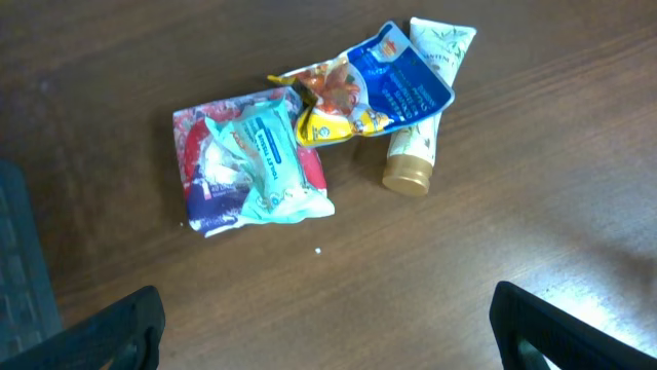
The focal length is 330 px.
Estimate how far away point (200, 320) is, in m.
0.341
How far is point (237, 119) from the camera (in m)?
0.294
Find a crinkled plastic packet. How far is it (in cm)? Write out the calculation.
Pixel: (373, 90)
Opposite edges: (299, 120), (425, 61)
Size in pixels = √((425 - 299)² + (120 - 61)²) = 139 px
Physical size ≈ 14.6 cm
Depth = focal length × physical size / size in pixels = 330 × 14.6 / 139 = 34.7 cm
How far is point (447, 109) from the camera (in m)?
0.388
